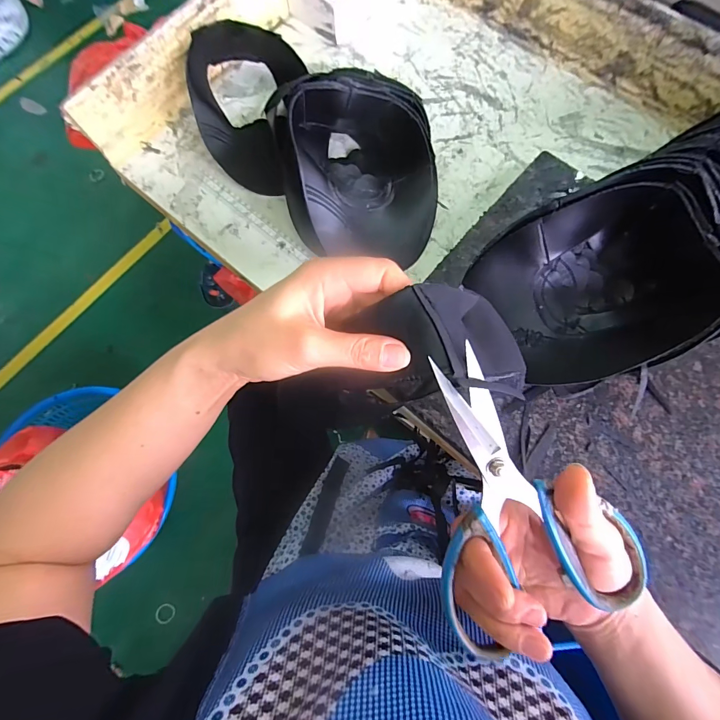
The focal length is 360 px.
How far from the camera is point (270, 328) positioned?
205 mm

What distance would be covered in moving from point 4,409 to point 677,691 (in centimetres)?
196.7

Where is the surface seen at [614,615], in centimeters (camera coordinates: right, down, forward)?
(17.1, 17.2, 24.3)

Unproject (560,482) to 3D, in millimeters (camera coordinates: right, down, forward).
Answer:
(110, 67, 198)

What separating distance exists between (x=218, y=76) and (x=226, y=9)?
0.246ft

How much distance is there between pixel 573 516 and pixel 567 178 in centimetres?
41.6

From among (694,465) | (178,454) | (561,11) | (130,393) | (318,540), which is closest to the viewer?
(130,393)

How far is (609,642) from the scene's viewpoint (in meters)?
0.24

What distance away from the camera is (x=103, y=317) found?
4.823 ft

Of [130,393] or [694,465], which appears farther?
[694,465]

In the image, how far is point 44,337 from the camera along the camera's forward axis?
4.540 feet

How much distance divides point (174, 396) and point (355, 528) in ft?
1.05

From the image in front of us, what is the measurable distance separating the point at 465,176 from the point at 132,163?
44.9cm

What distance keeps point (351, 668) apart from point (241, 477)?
0.42 meters

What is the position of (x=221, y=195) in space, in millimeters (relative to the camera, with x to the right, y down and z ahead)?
(-181, -216, 473)

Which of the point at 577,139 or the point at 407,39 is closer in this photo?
the point at 577,139

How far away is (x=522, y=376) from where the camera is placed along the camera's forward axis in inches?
9.46

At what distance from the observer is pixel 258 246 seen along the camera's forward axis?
450 mm

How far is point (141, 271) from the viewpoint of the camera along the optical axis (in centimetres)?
147.1

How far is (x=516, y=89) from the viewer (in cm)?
50.8

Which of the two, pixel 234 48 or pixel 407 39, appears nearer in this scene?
pixel 234 48

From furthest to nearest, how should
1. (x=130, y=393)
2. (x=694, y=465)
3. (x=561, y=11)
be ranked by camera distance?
(x=561, y=11)
(x=694, y=465)
(x=130, y=393)

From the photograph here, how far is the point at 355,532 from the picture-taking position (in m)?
0.45
